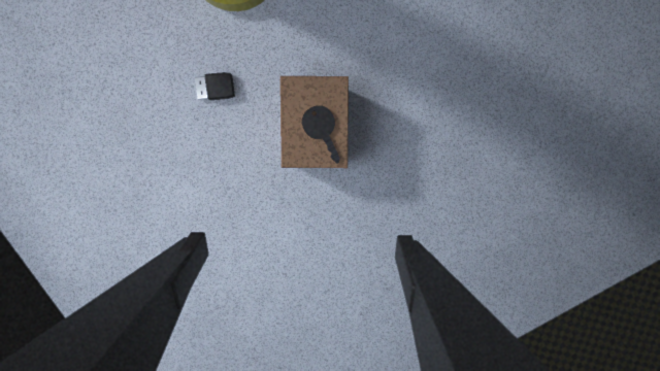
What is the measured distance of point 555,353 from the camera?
1.406 m

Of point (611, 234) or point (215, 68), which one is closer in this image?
point (215, 68)

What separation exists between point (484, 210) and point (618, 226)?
0.145m

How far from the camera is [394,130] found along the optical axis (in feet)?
1.125

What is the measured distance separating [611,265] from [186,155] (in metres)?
0.461

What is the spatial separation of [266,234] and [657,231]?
1.356ft

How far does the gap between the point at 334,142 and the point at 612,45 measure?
0.981ft

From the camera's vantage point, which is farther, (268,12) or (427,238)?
(427,238)

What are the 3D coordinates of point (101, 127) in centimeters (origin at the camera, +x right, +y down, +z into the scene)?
(-22.6, -5.8, 33.6)

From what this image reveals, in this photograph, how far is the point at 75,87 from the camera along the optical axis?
0.331m

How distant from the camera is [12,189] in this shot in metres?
0.342

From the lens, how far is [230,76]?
0.325 metres

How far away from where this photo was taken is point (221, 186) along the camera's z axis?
346mm

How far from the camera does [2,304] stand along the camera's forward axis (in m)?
0.484

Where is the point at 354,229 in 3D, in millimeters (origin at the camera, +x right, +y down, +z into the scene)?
(25, 46, 354)

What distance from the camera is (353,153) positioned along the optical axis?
34.5 cm

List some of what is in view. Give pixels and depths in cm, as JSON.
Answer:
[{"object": "box", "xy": [293, 113], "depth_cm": 28.0}, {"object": "key", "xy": [321, 127], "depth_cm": 27.9}, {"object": "plug", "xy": [215, 87], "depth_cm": 32.5}]
